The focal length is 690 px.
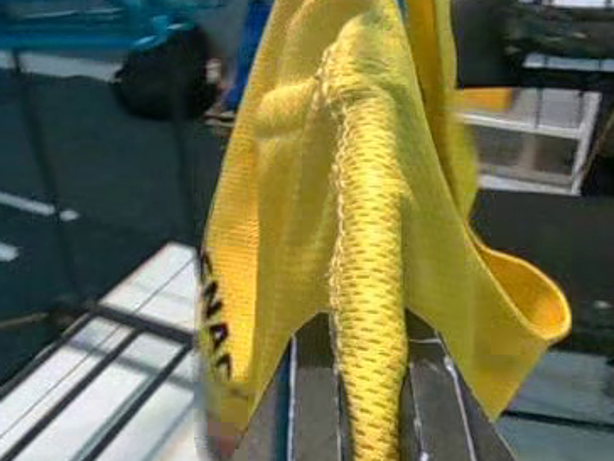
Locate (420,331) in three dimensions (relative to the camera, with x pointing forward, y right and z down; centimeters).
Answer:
(8.9, 1.5, 1.3)

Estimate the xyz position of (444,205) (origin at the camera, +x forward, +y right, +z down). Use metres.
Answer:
(0.122, 0.024, -0.004)

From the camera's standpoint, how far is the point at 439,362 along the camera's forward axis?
0.271ft

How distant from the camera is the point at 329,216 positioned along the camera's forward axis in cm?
12.0

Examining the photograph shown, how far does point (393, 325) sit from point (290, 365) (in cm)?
1.3

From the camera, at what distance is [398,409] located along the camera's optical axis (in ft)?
0.26

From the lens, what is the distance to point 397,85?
11.3 centimetres

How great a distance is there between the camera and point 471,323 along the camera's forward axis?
5.40 inches

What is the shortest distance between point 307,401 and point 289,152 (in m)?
0.08

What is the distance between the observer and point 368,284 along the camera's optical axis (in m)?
0.09

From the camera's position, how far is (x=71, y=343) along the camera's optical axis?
4.277 feet

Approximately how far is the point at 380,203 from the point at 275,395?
0.03m

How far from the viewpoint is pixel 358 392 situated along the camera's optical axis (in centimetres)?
7.8

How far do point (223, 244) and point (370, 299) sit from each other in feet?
0.42

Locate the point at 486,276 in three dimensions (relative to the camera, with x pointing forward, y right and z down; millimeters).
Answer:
(148, 39, 10)

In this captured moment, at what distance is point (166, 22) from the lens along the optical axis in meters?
0.70

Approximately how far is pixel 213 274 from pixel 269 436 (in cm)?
14.3
